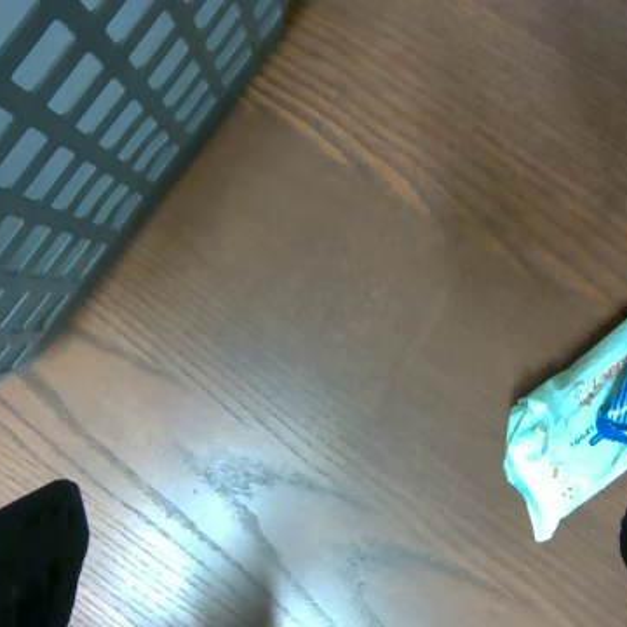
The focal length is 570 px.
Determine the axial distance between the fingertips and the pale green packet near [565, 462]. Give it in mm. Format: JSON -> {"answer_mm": 185}
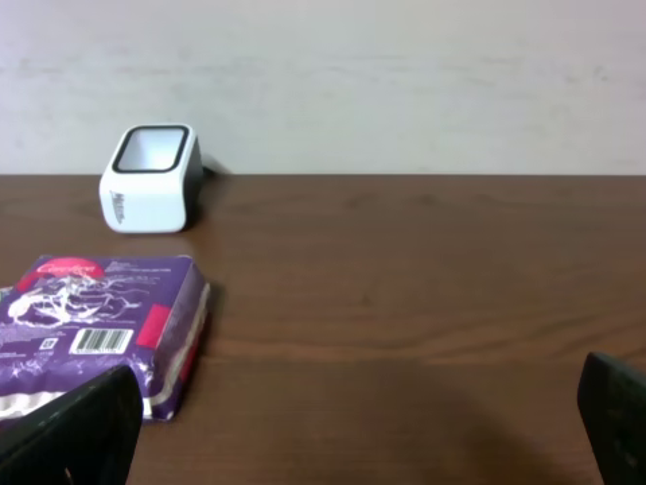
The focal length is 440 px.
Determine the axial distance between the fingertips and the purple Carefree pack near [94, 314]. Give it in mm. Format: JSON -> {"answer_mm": 156}
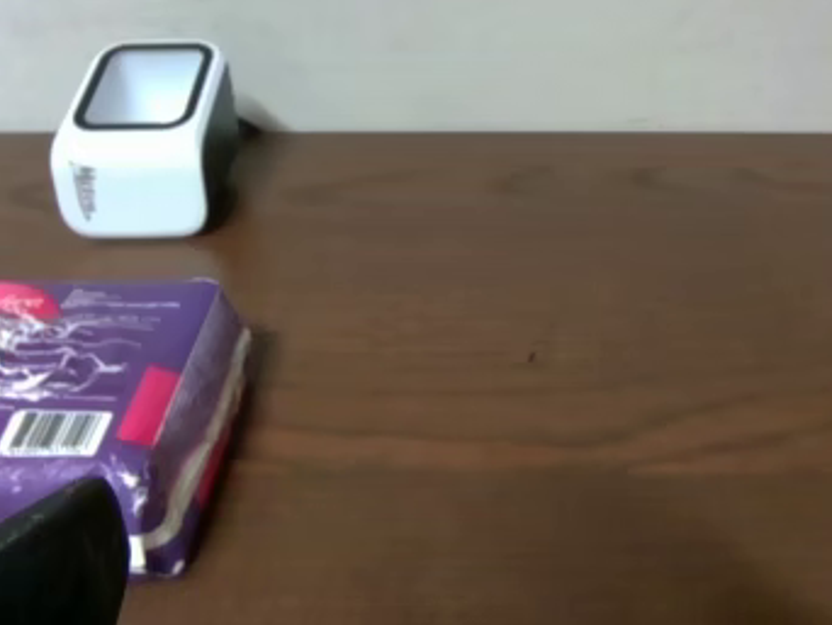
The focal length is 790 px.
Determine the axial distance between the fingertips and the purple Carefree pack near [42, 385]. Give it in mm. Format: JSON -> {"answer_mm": 156}
